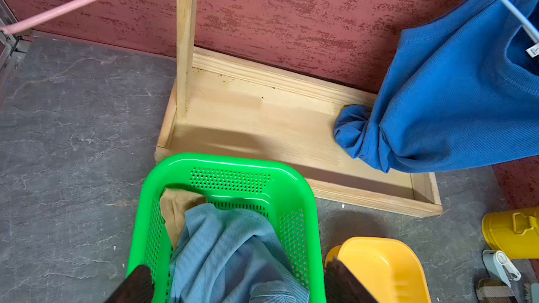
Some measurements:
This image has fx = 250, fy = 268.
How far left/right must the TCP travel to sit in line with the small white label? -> From here, 35 centimetres to the right.
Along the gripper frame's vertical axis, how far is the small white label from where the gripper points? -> Jog 3 centimetres up.
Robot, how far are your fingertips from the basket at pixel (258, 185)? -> That's about 36 centimetres.
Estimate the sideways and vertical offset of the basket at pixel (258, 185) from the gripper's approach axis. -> The gripper should go 3 centimetres to the right and 20 centimetres down.
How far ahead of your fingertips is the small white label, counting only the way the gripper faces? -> About 25 centimetres.
